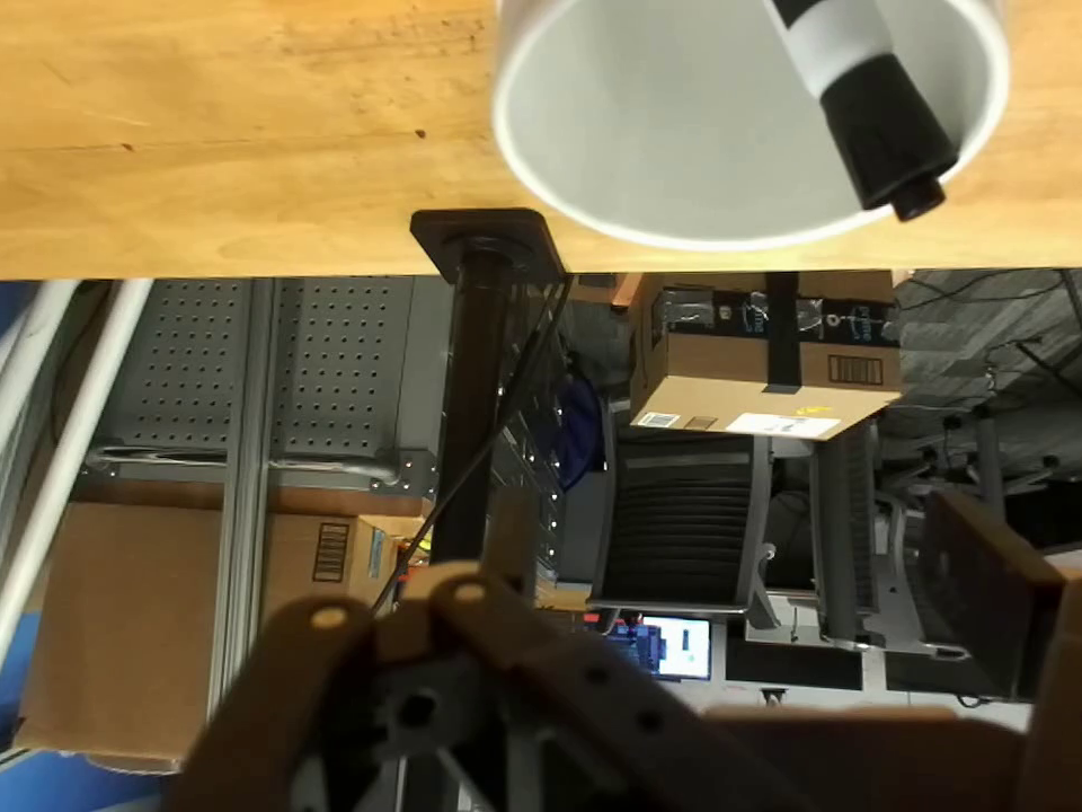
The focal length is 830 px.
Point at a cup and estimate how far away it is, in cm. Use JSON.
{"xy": [688, 123], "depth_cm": 18.7}
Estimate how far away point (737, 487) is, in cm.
215.7
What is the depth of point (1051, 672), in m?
0.093
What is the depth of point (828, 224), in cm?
18.4
